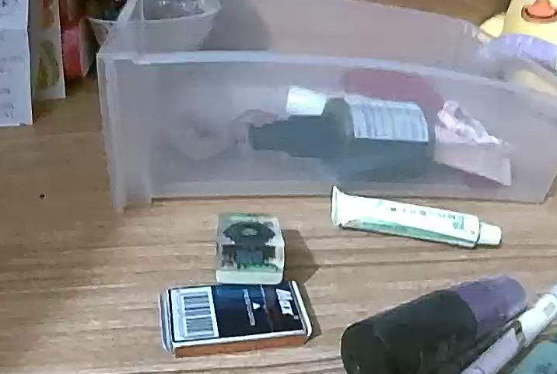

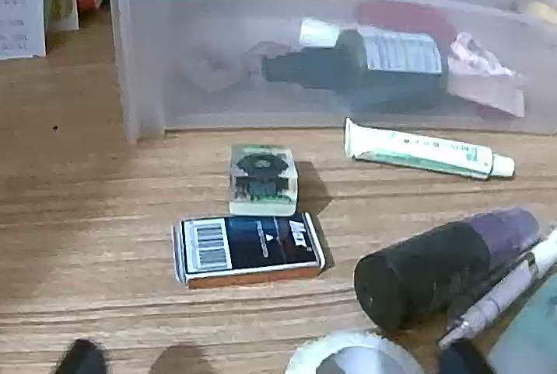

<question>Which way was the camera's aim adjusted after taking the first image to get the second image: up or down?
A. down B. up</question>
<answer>A</answer>
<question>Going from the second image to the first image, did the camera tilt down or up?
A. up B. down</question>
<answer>A</answer>
